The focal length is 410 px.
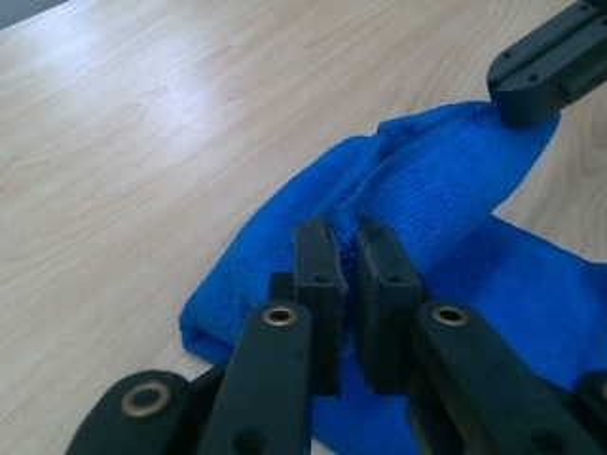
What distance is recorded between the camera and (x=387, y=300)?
0.248 feet

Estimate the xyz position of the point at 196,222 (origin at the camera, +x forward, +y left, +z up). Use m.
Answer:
(0.228, 0.060, 0.003)

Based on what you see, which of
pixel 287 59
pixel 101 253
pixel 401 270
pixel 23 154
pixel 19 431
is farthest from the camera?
pixel 287 59

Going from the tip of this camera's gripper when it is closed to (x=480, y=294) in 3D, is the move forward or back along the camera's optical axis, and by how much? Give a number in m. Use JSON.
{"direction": "forward", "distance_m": 0.082}

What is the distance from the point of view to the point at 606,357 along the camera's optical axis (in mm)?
177

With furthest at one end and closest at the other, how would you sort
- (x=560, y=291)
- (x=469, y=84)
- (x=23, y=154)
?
(x=469, y=84)
(x=23, y=154)
(x=560, y=291)

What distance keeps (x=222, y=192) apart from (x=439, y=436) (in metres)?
0.199

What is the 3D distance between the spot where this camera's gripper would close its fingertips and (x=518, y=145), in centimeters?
9.0

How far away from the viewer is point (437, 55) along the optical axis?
33.1 centimetres

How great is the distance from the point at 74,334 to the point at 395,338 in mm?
169

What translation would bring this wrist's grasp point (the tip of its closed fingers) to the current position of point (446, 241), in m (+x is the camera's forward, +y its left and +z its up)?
(0.007, -0.034, 0.003)

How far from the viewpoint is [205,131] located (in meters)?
0.275

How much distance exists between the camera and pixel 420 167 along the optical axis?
12.3 centimetres

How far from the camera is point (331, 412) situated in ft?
0.538

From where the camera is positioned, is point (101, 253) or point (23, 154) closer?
point (101, 253)

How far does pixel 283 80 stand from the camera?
1.020 ft

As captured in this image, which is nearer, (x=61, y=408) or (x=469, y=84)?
(x=61, y=408)

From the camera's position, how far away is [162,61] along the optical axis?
1.073 ft

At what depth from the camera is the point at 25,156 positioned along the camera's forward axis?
26.1cm

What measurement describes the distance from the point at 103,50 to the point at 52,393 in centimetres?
28.0

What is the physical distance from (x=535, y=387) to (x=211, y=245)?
18.4 centimetres

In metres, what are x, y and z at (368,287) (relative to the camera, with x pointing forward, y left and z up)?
(0.083, -0.013, -0.012)

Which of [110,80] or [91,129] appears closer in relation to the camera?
[91,129]

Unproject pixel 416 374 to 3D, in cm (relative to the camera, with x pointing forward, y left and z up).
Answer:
(7.3, -2.0, -2.6)

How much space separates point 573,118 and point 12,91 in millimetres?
406

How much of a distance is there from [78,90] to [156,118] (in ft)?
0.249

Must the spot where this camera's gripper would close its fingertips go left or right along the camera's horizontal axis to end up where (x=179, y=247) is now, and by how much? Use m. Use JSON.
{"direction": "left", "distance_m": 0.074}
